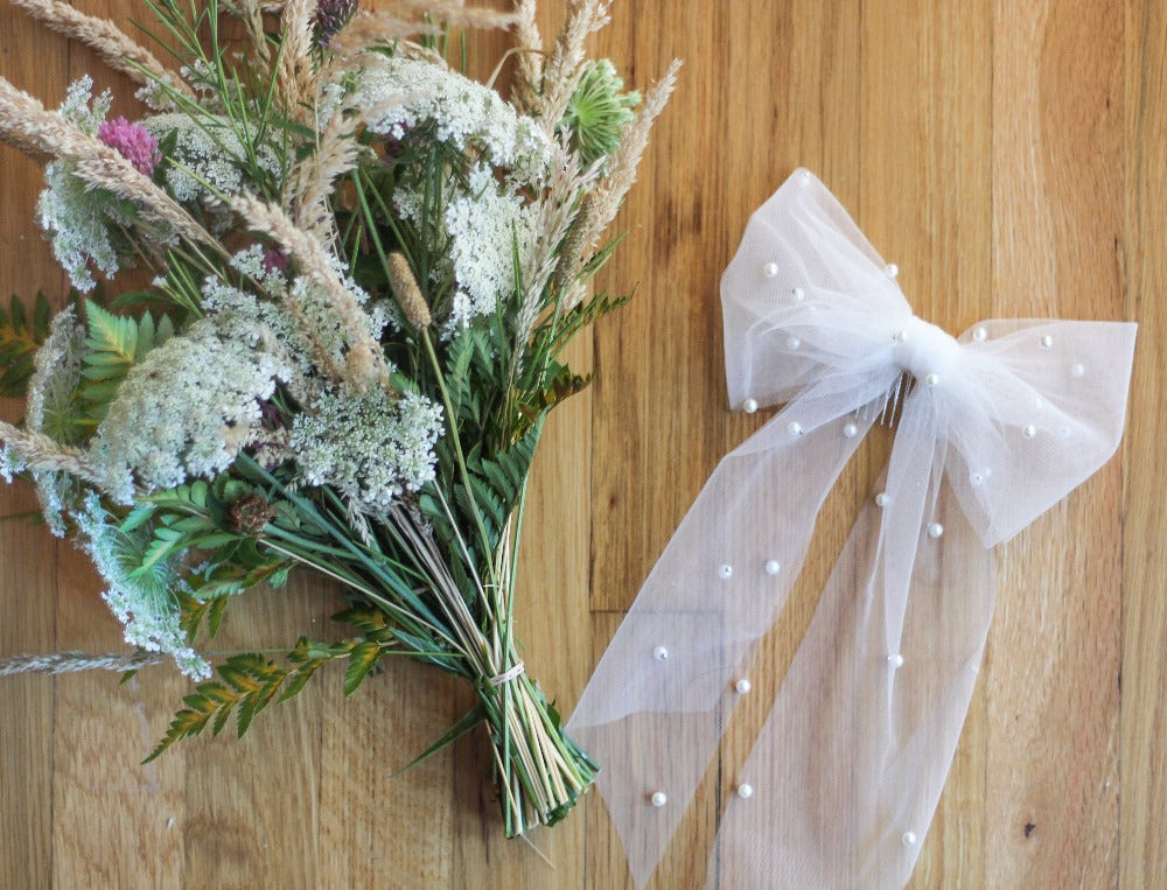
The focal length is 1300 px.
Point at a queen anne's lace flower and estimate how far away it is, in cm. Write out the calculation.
Pixel: (78, 201)
Edges: (78, 79), (78, 289)
Size in pixels = 289 - 79 = 210 px
True size: about 8.6 cm
Distance = focal length * true size / size in pixels = 1300 * 8.6 / 210 = 53.2 cm
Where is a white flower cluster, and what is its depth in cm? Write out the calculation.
Pixel: (57, 411)
Edges: (53, 532), (64, 308)
Size in pixels = sqrt((64 - 53)^2 + (532 - 308)^2) = 224 px
True size: about 9.3 cm
Distance = focal length * true size / size in pixels = 1300 * 9.3 / 224 = 54.0 cm
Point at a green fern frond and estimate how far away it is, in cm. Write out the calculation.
Pixel: (266, 685)
Edges: (142, 762), (388, 636)
Size in pixels = sqrt((388 - 142)^2 + (762 - 636)^2) = 276 px
True size: about 11.5 cm
Distance = focal length * true size / size in pixels = 1300 * 11.5 / 276 = 54.2 cm
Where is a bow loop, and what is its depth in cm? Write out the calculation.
Pixel: (1035, 417)
Edges: (972, 524), (1089, 323)
Size in pixels = sqrt((1089 - 972)^2 + (524 - 323)^2) = 233 px
True size: about 10.9 cm
Distance = focal length * true size / size in pixels = 1300 * 10.9 / 233 = 60.8 cm
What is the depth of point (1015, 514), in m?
0.608
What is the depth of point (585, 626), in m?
0.618
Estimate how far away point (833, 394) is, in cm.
61.2
